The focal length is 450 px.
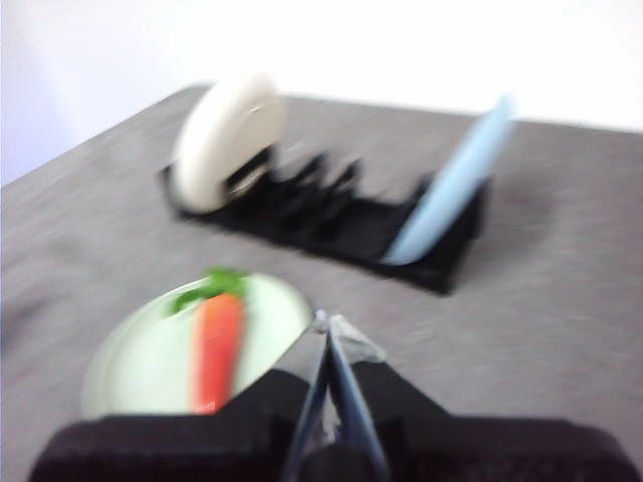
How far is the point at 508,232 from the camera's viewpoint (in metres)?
0.537

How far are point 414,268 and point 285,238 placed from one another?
16.6cm

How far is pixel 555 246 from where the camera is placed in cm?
50.9

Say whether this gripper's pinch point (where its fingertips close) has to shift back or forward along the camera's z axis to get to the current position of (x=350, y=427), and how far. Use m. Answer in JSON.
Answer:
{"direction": "back", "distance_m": 0.039}

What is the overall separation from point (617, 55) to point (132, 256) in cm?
71.1

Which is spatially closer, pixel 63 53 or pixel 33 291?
pixel 33 291

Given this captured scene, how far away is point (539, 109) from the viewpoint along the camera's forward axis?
721mm

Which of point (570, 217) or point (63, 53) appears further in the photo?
point (63, 53)

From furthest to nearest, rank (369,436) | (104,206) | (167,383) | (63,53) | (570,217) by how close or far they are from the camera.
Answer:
(63,53) > (104,206) > (570,217) > (167,383) > (369,436)

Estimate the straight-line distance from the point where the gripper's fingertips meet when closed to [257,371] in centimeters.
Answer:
31.8

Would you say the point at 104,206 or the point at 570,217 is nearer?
the point at 570,217

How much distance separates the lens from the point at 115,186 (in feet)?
2.450

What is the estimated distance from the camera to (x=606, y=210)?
1.783 ft

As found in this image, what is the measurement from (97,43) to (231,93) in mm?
726

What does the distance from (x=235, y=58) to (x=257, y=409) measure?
0.986 metres

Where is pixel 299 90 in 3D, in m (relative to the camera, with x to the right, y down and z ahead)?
(-0.061, -0.305, 0.929)

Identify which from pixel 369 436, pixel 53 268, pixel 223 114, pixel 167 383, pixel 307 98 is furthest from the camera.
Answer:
pixel 307 98

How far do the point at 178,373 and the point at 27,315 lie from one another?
22.8 cm

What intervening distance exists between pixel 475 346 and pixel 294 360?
1.172ft

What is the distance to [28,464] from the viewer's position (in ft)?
1.258

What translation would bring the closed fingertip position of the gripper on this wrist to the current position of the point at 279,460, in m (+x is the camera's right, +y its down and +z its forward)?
(-0.007, 0.005, -0.070)

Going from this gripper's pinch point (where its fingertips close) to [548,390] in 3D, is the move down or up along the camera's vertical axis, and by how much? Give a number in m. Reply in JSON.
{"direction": "down", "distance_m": 0.099}

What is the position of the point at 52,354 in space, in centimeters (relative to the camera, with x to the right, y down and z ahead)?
(-29.1, 12.2, 47.8)

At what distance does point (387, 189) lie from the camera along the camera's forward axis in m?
0.641

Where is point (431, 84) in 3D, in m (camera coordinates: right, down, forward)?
(0.177, -0.269, 0.788)

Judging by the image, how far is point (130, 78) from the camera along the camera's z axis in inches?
41.87

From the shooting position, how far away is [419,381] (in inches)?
15.73
